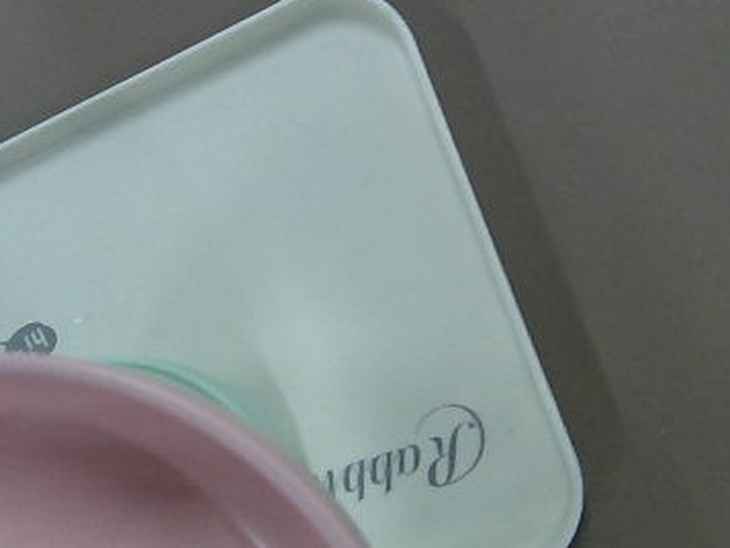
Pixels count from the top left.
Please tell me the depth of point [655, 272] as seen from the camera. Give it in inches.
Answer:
12.2 inches
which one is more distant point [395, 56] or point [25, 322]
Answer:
point [25, 322]
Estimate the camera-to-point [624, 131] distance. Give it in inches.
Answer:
12.3 inches
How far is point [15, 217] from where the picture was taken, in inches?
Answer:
15.4 inches
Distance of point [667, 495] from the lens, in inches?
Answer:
12.3 inches
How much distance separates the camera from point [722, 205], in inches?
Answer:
12.0 inches
